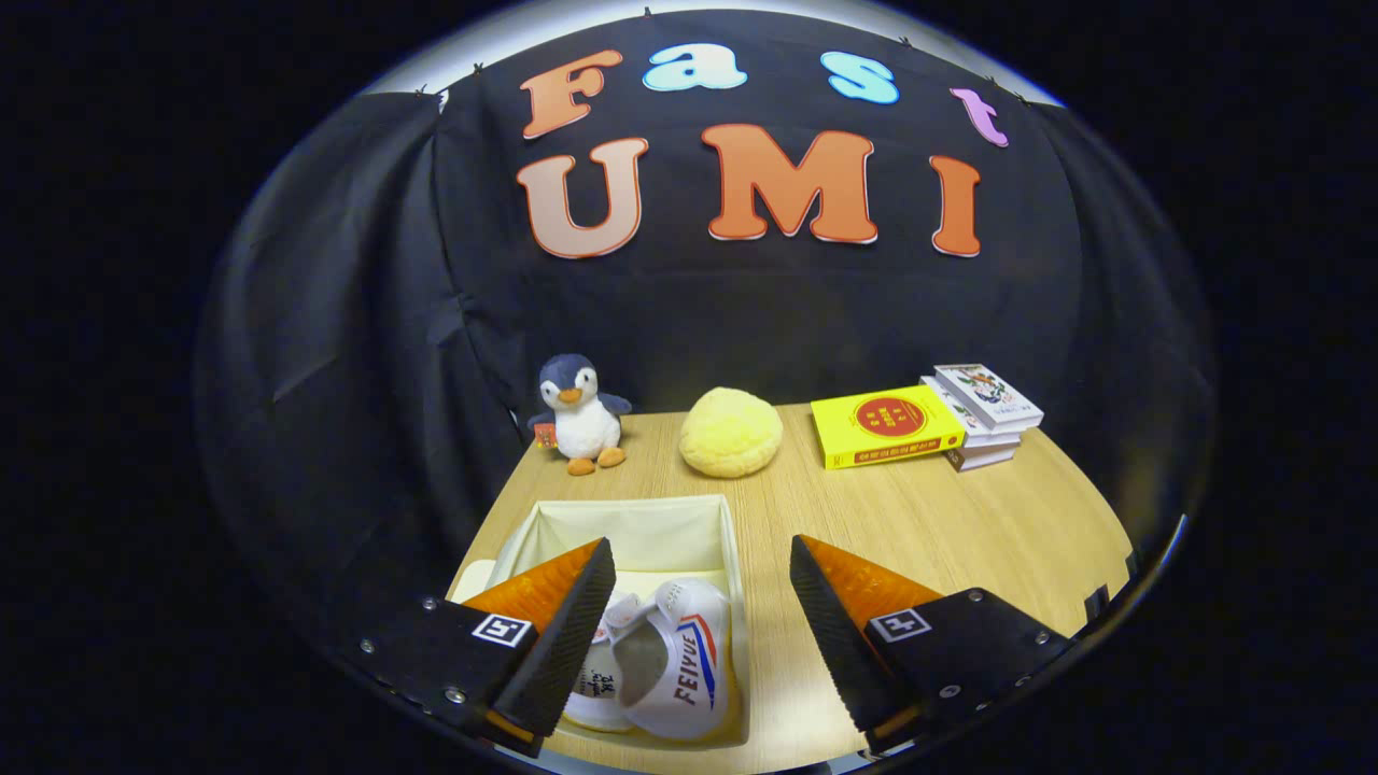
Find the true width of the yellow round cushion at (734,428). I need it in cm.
15.4 cm

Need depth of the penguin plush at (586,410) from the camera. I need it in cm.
58.1 cm

